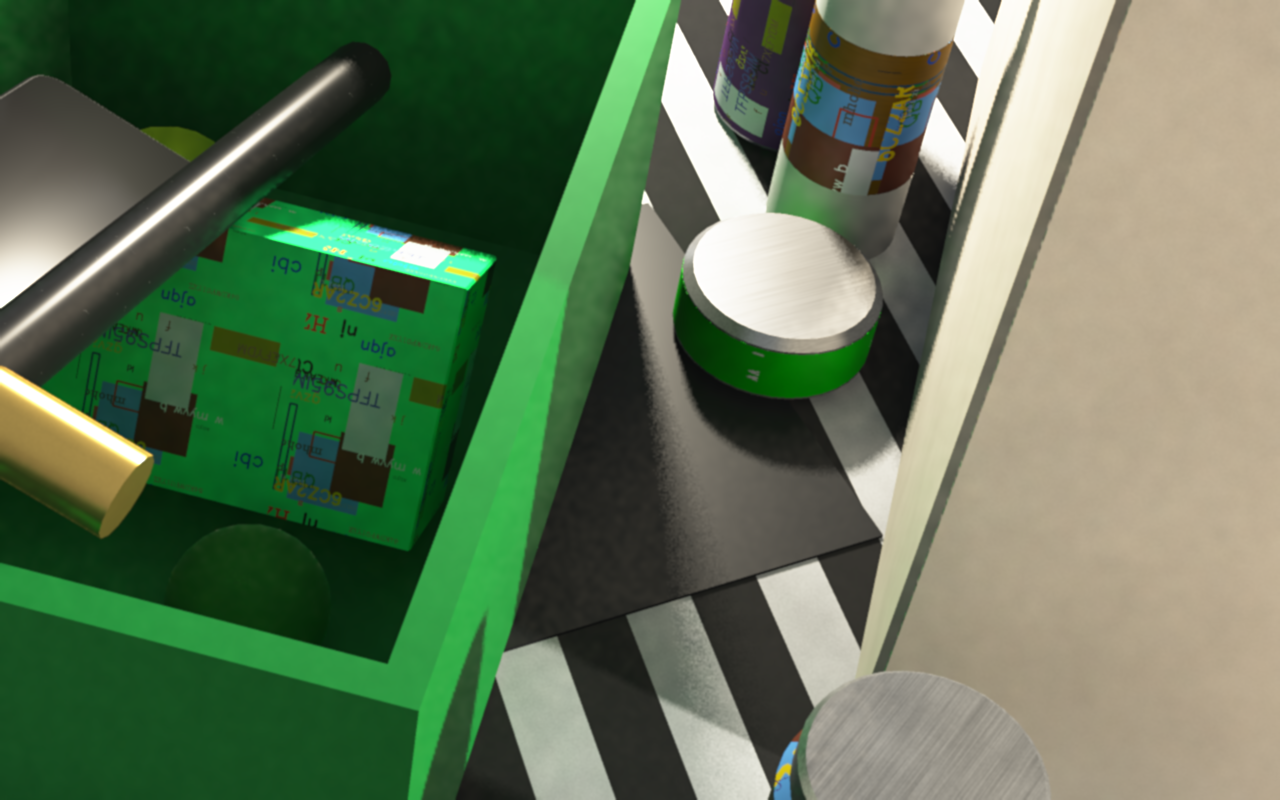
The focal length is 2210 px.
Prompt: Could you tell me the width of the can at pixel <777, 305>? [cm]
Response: 8.3 cm.

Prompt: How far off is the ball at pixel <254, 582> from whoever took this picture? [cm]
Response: 73.7 cm.

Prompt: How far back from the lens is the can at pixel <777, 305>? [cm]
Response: 90.4 cm.

